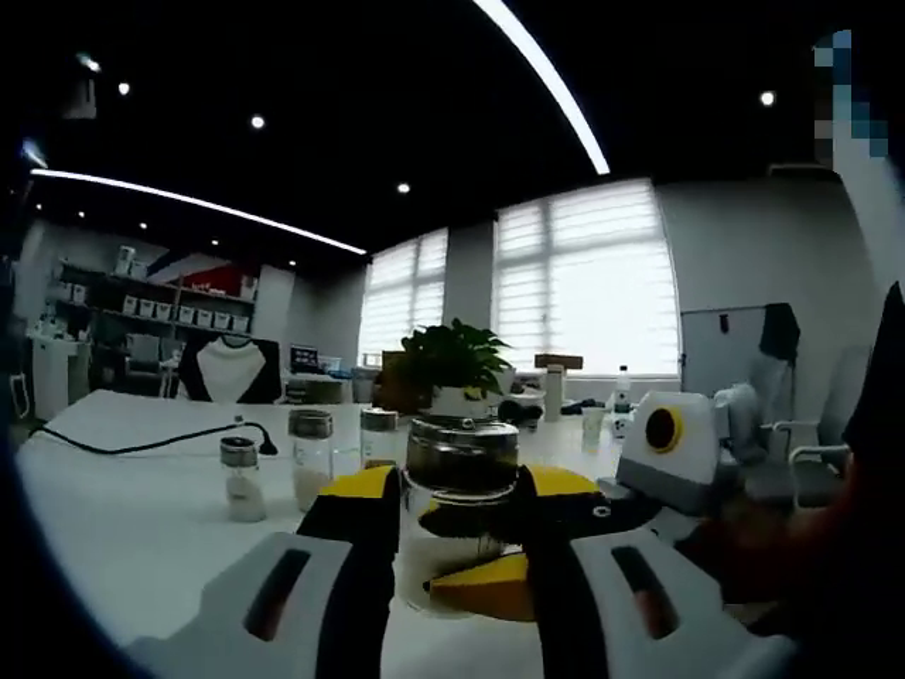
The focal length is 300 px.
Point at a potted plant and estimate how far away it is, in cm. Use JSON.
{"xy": [450, 361], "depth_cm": 99.2}
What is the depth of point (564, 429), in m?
0.929
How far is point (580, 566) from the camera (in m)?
0.046
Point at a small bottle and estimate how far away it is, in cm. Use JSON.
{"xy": [308, 425], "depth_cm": 29.1}
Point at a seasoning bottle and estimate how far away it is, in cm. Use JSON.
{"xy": [236, 449], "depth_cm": 22.6}
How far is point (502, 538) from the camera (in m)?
0.096
